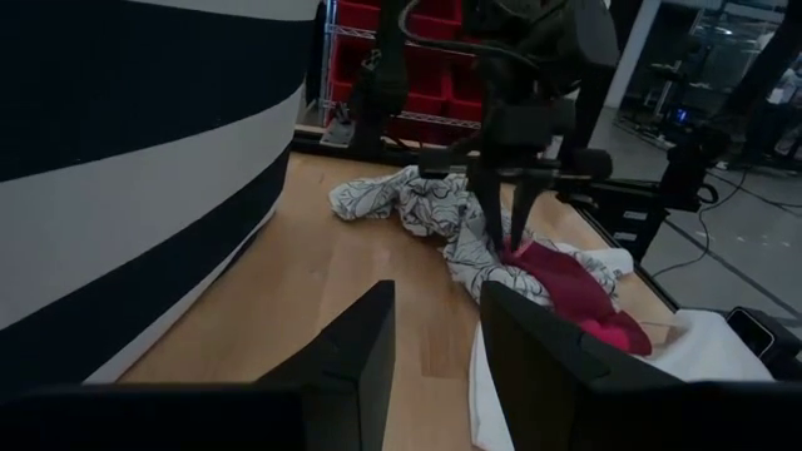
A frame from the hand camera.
- to reach the dark red garment at (580, 300) do the jaws go right?
- yes
- vertical offset, wrist-cam image, gripper line to the dark red garment at (580, 300)
[m]
- down: 0.125 metres
- How far ahead along the tool axis is the dark red garment at (580, 300) from the TCP? [m]
- 0.219 metres
